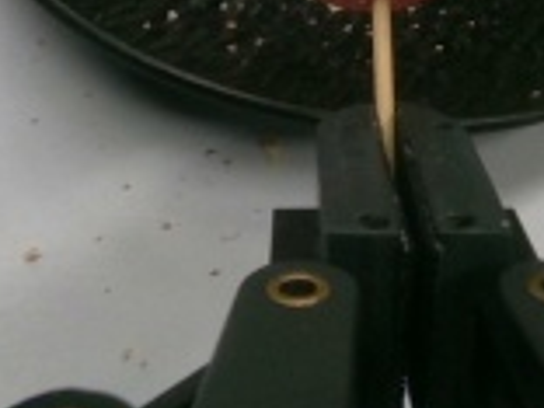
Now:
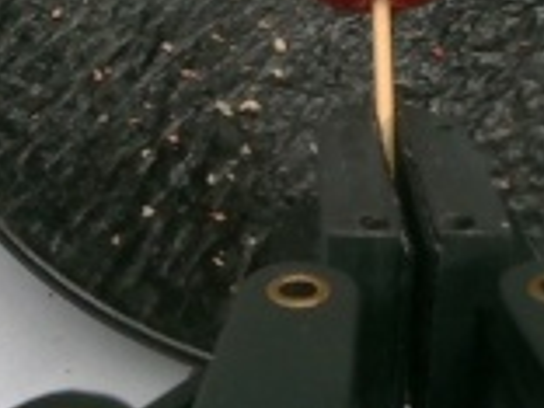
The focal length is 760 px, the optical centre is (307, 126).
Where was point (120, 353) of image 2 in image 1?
[146, 136]
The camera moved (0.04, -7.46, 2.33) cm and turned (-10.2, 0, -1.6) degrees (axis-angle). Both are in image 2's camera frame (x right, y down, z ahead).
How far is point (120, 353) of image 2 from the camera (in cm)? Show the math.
In image 1: (146, 136)
Lens distortion: small
Corrected for the turn = (146, 136) rotated by (10.2, 0, 1.6) degrees = (145, -5)
Disparity in y = -5 - 353 = -358 px
Pixels from centre = -5 - 126 = -131 px
Depth = (focal length * move down - pixels from centre * move ahead) / disparity = (760 * (-7.46) - (-131) * 2.33) / (-358) = (-5669.6 - (-305.23)) / (-358) = -5364.37 / (-358) = 15.0 cm
